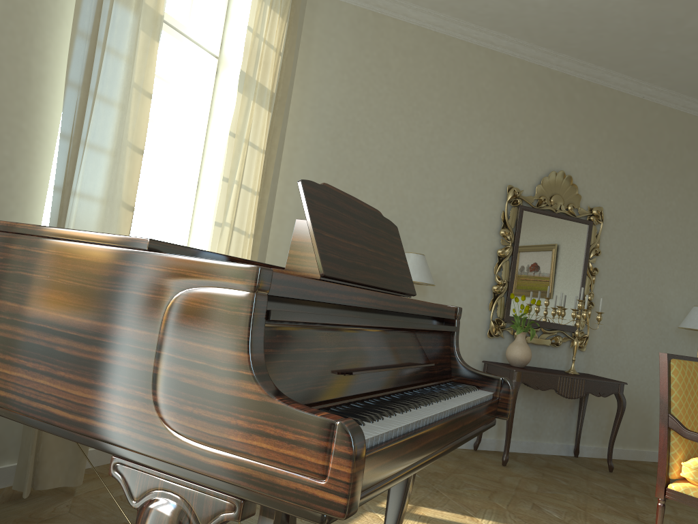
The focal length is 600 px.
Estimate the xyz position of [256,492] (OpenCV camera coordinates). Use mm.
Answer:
(-165, 411, 1081)

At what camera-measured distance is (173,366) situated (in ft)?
3.91

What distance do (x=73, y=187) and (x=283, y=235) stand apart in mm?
2024

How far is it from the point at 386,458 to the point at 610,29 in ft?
15.6

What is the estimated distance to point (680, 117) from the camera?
608 centimetres

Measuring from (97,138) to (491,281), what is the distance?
352 cm

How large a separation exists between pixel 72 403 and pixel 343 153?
12.5 ft

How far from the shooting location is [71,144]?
2748mm

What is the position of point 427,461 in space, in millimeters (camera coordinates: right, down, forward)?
(200, 512, 1552)

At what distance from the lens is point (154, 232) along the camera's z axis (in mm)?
4012

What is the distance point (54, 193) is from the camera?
278cm

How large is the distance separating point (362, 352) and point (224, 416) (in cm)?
58

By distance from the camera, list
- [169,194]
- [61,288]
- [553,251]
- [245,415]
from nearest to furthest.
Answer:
[245,415] → [61,288] → [169,194] → [553,251]

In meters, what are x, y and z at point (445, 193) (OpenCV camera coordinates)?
(0.83, -0.59, 5.19)

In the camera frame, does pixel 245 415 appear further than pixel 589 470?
No

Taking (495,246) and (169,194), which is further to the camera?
(495,246)

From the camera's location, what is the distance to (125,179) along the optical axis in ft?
9.97

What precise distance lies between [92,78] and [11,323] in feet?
6.00

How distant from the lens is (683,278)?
6.08 m

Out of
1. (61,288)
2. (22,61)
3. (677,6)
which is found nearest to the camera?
(61,288)

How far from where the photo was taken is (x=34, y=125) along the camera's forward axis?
9.24ft

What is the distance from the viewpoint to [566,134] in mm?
5615
